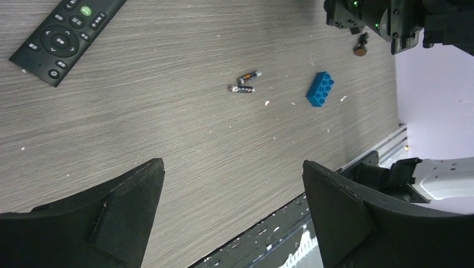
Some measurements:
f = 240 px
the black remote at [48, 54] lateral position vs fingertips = 17.2 cm left
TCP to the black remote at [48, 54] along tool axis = 11.9 cm
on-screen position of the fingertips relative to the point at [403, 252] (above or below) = above
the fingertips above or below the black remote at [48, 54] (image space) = below
